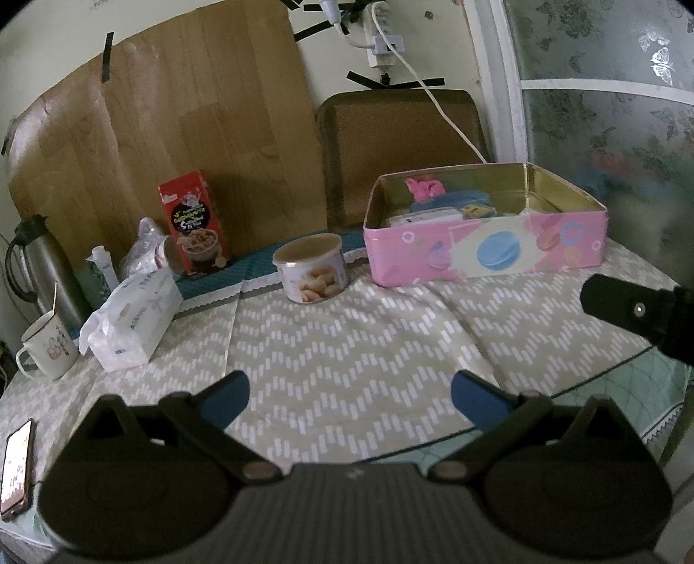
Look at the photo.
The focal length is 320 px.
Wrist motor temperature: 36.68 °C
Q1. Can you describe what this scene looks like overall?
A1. A table covered with a patterned cloth stands against a wall, with various household items along its back and left side. A brown wooden panel and a power outlet with a white cord are behind it, and a frosted panel with butterfly designs is on the right. Dark gripper parts fill the bottom of the view.

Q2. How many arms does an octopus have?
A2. An octopus has eight arms.

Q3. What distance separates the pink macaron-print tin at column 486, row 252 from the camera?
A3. Maybe 31.1 centimeters.

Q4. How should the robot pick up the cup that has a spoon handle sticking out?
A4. Gently, keeping it upright

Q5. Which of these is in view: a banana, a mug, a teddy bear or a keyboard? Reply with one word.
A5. Mug

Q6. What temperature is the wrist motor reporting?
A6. The wrist motor is reporting 36.68 °C.

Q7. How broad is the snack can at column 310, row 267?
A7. 7.2 centimeters wide.

